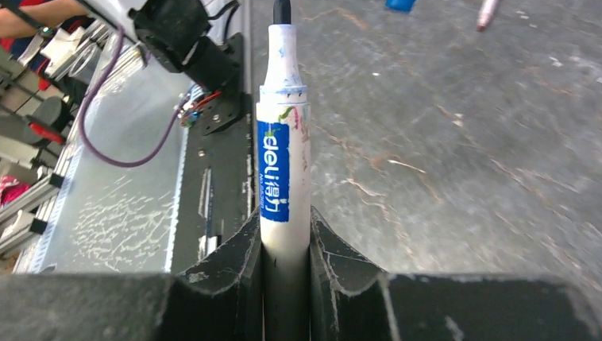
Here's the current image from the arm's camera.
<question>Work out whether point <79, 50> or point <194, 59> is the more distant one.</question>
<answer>Point <79, 50></answer>
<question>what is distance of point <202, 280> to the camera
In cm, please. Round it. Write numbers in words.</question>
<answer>Seven centimetres</answer>
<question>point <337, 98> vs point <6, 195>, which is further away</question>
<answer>Point <6, 195></answer>
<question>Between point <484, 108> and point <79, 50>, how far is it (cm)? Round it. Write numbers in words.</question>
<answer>One hundred thirty-two centimetres</answer>
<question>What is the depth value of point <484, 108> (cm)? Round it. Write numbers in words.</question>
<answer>Twenty-seven centimetres</answer>
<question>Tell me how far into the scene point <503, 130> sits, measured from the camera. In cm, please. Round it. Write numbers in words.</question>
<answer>Twenty-six centimetres</answer>
